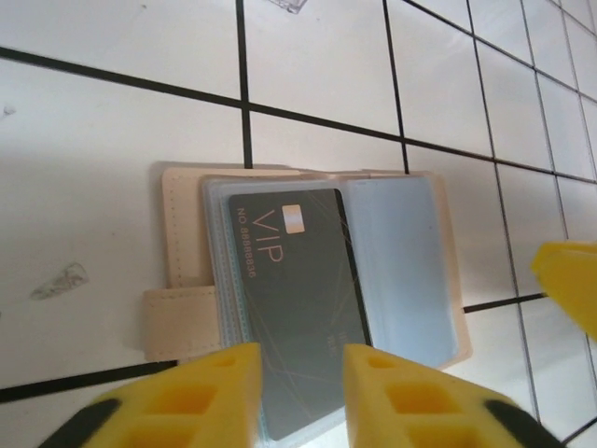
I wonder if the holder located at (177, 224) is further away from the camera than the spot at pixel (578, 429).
nope

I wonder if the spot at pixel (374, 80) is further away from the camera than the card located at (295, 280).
yep

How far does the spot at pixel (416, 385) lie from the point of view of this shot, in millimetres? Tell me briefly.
Seen from the camera, the spot at pixel (416, 385) lies at a depth of 71 millimetres.

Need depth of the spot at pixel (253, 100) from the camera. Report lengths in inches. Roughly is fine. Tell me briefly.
In camera coordinates, the spot at pixel (253, 100) has a depth of 6 inches.

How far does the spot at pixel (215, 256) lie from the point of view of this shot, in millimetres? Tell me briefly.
Relative to the camera, the spot at pixel (215, 256) sits at a depth of 129 millimetres.

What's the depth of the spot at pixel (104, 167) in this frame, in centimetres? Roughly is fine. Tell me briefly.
From where the picture was taken, the spot at pixel (104, 167) is about 12 centimetres away.

